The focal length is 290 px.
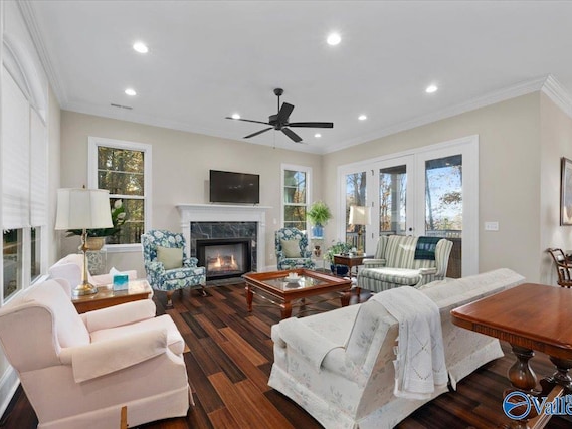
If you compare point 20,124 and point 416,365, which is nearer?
point 416,365

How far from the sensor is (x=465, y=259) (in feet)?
14.1

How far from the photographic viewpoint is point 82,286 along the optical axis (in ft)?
7.87

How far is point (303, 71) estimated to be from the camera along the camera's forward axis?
3397 millimetres

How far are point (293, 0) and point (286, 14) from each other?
0.17 meters

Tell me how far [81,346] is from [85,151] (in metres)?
3.93

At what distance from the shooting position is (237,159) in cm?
591

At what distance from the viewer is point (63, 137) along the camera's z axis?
427 cm

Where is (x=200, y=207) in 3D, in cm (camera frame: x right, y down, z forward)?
(-157, -13, 524)

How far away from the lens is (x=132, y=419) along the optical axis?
1.61m

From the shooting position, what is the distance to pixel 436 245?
4.00 metres

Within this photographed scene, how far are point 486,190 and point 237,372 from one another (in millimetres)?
4076

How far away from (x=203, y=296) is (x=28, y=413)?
2668 millimetres

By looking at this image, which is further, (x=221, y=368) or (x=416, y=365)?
(x=221, y=368)

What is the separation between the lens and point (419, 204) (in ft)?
16.2

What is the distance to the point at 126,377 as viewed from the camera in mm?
1572

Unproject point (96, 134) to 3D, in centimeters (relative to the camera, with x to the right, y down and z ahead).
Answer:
(-300, -127, 451)

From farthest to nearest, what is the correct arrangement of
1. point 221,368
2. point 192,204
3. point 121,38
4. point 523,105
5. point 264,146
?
point 264,146 → point 192,204 → point 523,105 → point 121,38 → point 221,368

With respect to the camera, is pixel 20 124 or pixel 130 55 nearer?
pixel 20 124

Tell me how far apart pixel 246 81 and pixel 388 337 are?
3.38 m

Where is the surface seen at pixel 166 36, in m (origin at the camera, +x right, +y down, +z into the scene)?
(-1.16, -1.72, 2.76)

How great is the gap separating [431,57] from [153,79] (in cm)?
330

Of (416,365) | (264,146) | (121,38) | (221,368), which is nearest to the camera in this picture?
(416,365)
